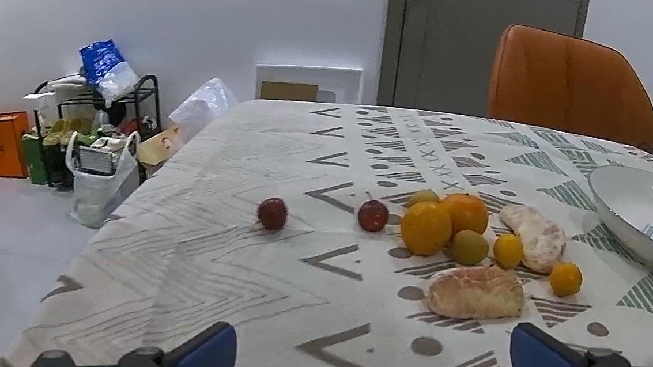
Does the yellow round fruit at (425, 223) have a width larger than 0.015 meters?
yes
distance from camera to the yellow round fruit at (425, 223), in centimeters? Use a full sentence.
From the viewpoint of this photo, the yellow round fruit at (425, 223) is 30.6 centimeters away.
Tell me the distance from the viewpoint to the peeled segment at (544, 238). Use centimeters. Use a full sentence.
The peeled segment at (544, 238) has a depth from the camera of 33.0 centimeters.
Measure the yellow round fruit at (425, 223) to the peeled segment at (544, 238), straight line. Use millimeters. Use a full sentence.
A straight line from the yellow round fruit at (425, 223) to the peeled segment at (544, 238) would be 105 millimeters long.
